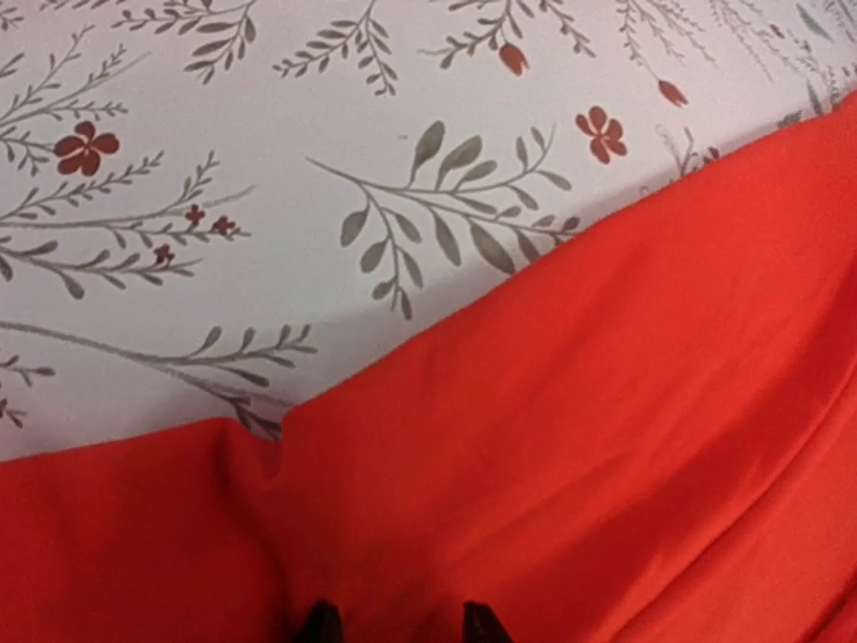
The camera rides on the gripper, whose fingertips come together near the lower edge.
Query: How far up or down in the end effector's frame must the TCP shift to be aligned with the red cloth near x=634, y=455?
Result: Up by 2.0 cm.
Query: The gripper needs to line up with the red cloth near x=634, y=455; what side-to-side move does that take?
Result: Right by 5.3 cm.
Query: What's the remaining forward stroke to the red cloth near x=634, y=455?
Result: 2.8 cm.
